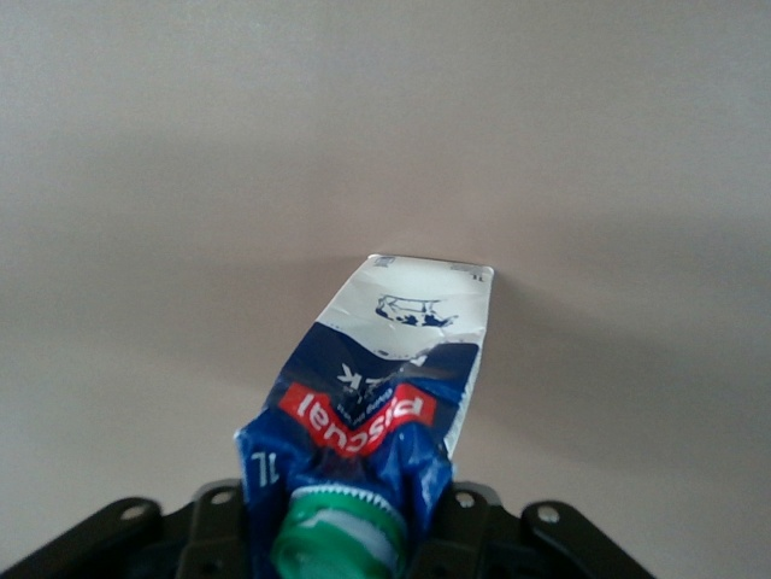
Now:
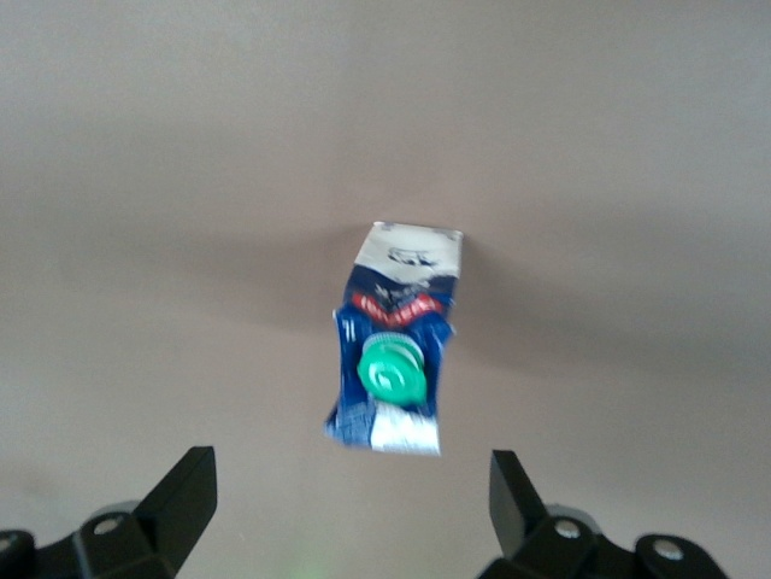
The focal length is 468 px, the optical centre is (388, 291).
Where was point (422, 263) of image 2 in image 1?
[428, 322]
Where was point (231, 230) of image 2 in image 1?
[182, 262]
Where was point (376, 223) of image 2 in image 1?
[370, 256]
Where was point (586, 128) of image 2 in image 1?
[688, 112]
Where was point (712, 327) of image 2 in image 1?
out of view
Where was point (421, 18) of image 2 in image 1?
out of view
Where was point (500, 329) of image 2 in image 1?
[549, 406]
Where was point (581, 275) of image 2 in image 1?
[673, 334]
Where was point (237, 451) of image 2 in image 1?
hidden
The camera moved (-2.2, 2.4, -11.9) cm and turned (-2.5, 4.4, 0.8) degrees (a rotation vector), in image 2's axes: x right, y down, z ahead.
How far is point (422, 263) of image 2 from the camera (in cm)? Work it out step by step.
Match in image 1: (428, 322)
Lens distortion: small
Corrected for the turn = (428, 322) rotated by (2.5, -4.4, -0.8) degrees = (392, 301)
Shift in y = 301 - 263 = 38 px
Pixels from centre = 301 - 291 = 10 px
Depth = (focal length * move down - pixels from centre * move ahead) / shift = (468 * 2.4 - 10 * (-11.9)) / 38 = (1123.2 - (-119)) / 38 = 1242.2 / 38 = 32.7 cm
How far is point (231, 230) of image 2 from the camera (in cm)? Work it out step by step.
Match in image 1: (182, 262)
Lens distortion: small
Corrected for the turn = (182, 262) rotated by (2.5, -4.4, -0.8) degrees = (136, 243)
Shift in x = 136 - 231 = -95 px
Pixels from centre = 136 - 388 = -252 px
Depth = (focal length * move right - pixels from centre * move ahead) / shift = (468 * (-2.2) - (-252) * (-11.9)) / (-95) = (-1029.6 - 2998.8) / (-95) = -4028.4 / (-95) = 42.4 cm
